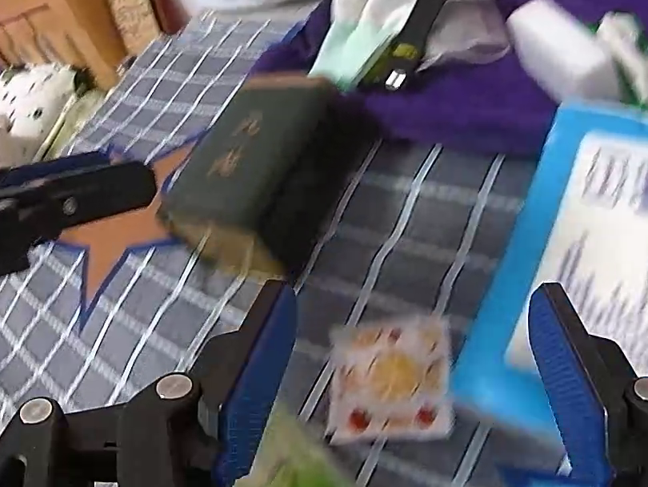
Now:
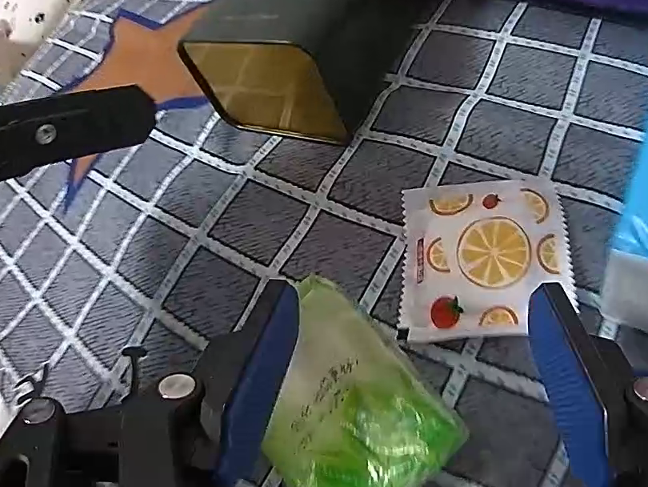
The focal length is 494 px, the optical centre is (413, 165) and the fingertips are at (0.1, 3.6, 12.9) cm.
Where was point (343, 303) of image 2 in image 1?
[286, 416]
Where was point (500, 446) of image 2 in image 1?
out of view
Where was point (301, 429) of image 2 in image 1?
out of view
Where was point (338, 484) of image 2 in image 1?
out of view
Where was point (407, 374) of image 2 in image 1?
[330, 465]
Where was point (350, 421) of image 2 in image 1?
out of view
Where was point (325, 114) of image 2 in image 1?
[275, 263]
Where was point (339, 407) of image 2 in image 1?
[284, 485]
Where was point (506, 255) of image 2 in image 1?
[402, 378]
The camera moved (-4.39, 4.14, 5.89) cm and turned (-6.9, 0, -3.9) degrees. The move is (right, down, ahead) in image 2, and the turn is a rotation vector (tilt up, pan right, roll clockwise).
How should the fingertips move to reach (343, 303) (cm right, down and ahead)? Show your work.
Same point in image 1: (286, 416)
Lens distortion: too large to triangulate
Depth by eye ≈ 15.4 cm
Right of the camera ≈ -2.3 cm
Down from the camera ≈ 4.4 cm
Offset = (right, down, depth) − fingertips = (-2.3, 4.4, 15.4) − (0.1, 3.6, 12.9) = (-2.4, 0.8, 2.5) cm
Would the fingertips close on that exact spot? no
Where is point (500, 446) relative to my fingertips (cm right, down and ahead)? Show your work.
Same point in image 1: out of view, so can't triangulate
Depth by eye ≈ 13.8 cm
Right of the camera ≈ 2.8 cm
Down from the camera ≈ 9.0 cm
Offset = (right, down, depth) − fingertips = (2.8, 9.0, 13.8) − (0.1, 3.6, 12.9) = (2.7, 5.4, 0.9) cm
Would the fingertips close on that exact spot? no
